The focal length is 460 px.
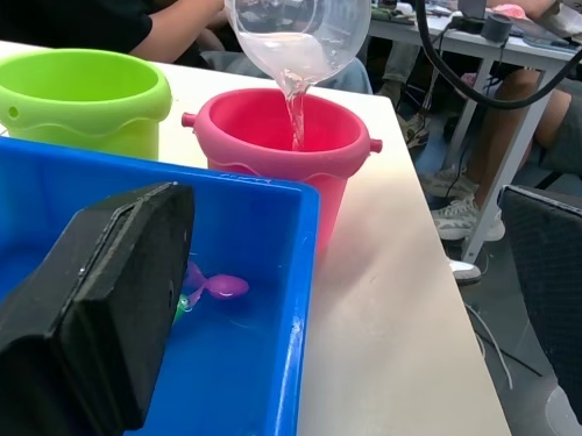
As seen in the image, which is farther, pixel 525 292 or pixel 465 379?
pixel 465 379

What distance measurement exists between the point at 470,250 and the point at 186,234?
1446mm

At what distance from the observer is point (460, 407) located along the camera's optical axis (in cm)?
24.0

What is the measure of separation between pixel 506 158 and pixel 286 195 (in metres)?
1.138

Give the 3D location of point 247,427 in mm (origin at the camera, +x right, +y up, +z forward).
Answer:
(-19, -93, 203)

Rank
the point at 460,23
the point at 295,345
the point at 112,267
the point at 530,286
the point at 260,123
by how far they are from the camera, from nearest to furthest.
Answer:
the point at 112,267 < the point at 530,286 < the point at 295,345 < the point at 260,123 < the point at 460,23

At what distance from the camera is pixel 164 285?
81 millimetres

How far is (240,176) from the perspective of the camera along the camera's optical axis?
25.3cm

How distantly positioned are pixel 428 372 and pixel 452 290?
0.082 meters

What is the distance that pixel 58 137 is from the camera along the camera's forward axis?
0.275 metres

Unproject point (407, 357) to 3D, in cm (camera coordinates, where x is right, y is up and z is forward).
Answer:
(6.9, -8.3, 26.6)

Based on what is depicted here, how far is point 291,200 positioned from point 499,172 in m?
1.171

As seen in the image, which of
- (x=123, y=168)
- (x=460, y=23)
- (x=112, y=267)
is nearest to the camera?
(x=112, y=267)

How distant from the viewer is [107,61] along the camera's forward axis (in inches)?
13.94

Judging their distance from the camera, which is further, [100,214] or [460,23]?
[460,23]

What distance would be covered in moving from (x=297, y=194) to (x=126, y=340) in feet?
0.614

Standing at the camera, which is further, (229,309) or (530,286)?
(229,309)

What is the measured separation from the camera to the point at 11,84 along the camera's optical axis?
1.020 feet

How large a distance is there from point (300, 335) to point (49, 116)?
200mm

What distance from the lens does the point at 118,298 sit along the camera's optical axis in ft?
0.202

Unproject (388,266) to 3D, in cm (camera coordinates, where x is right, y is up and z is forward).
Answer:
(7.2, -3.6, 33.6)

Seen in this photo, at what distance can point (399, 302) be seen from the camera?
1.001 feet

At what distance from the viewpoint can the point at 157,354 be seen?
3.06 inches
